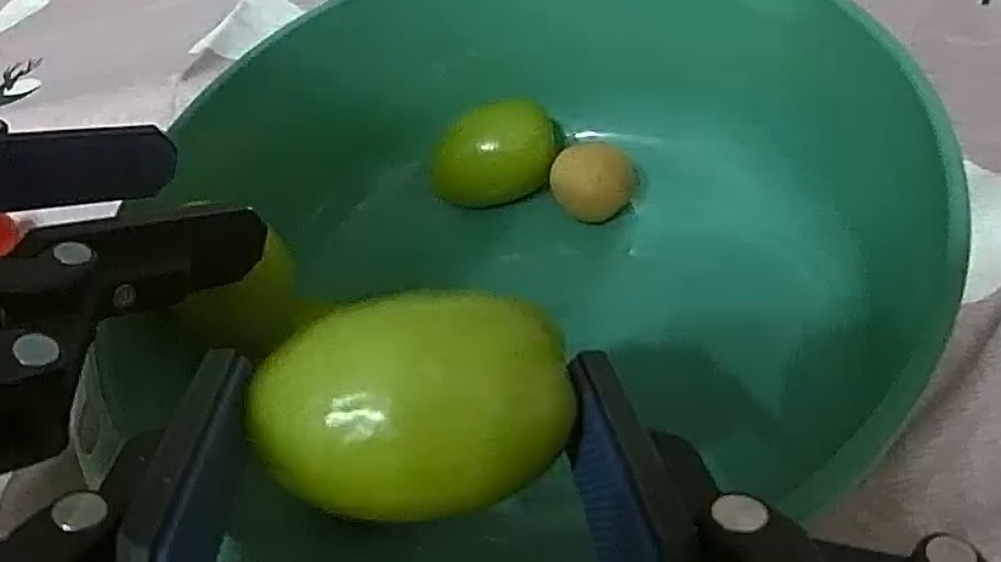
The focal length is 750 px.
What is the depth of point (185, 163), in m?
0.209
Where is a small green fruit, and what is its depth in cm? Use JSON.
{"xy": [493, 151], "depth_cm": 24.3}
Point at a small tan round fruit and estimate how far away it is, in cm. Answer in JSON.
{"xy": [594, 181], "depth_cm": 22.8}
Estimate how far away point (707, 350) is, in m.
0.193
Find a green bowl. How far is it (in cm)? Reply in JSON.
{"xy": [898, 142], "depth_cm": 14.9}
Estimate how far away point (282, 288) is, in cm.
18.3
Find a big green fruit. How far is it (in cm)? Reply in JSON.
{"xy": [412, 409], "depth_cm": 9.5}
